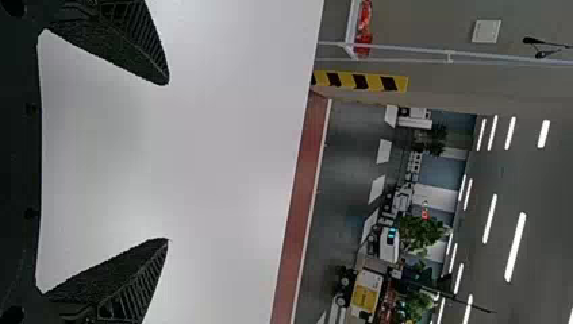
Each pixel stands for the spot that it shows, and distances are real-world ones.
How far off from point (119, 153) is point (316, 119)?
2725 mm

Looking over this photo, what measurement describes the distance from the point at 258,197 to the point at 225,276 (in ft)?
0.36

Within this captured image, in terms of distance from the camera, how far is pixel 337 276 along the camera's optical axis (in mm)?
5052

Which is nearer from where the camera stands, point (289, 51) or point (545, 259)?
point (289, 51)

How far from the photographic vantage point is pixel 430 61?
1.68 m

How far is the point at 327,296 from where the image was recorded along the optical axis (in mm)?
4653

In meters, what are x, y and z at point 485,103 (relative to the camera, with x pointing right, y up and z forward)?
(1.296, 0.375, 1.888)

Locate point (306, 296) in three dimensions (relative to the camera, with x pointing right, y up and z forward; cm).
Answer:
(24.5, -171.3, 367.9)

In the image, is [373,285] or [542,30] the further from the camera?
[373,285]

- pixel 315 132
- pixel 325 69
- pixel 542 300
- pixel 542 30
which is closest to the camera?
pixel 542 30

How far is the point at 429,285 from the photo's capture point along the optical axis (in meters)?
5.80

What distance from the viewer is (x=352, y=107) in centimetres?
392.6

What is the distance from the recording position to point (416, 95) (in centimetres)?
196.3

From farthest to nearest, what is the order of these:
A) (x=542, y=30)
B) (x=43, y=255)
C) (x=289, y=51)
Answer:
(x=542, y=30)
(x=289, y=51)
(x=43, y=255)

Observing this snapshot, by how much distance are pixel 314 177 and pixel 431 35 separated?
1.75m

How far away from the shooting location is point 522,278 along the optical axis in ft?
15.15

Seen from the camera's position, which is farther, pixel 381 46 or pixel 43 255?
pixel 381 46

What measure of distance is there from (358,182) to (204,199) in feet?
16.58

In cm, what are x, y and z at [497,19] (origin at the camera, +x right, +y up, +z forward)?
(118.9, 79.6, 163.1)

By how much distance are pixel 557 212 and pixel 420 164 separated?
10078 mm

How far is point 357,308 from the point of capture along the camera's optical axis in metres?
4.98

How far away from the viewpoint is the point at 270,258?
485 millimetres

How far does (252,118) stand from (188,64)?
0.384 ft
